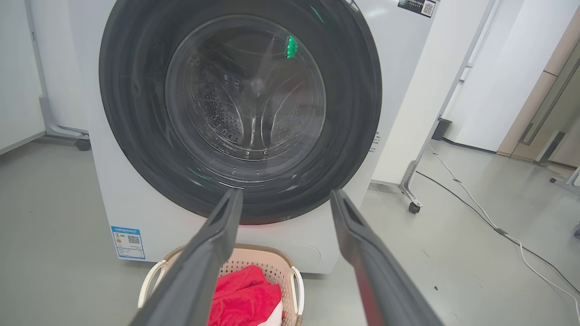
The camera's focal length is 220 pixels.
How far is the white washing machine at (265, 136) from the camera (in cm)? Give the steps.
Physical size ≈ 54.1 cm
Edge pixels: (90, 136), (386, 136)
Size in pixels = 386 - 90 = 296 px
Depth = focal length * physical size / size in pixels = 220 * 54.1 / 296 = 40.2 cm
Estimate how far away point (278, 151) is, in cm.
46.0
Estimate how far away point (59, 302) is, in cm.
39.6
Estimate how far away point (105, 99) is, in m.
0.332
